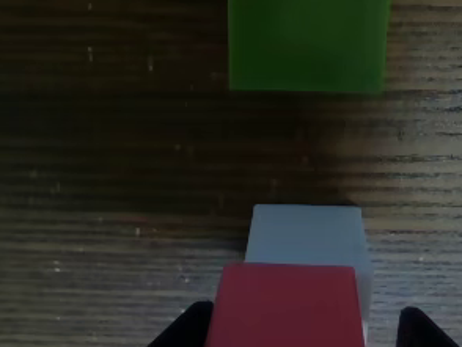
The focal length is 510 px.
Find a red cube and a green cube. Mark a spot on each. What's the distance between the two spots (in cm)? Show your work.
Red cube: pixel (283, 343), depth ≈ 8.1 cm
Green cube: pixel (308, 8), depth ≈ 8.5 cm
Difference across the image ≈ 5.4 cm
Depth difference = 8.5 - 8.1 = 0.4 cm
Total distance = √(difference across the image² + depth difference²) = √(5.4² + 0.4²) = 5.4 cm
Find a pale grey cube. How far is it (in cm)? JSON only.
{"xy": [307, 239], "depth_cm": 11.1}
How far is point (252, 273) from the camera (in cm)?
9.4
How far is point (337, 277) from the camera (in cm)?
9.3
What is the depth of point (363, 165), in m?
0.120
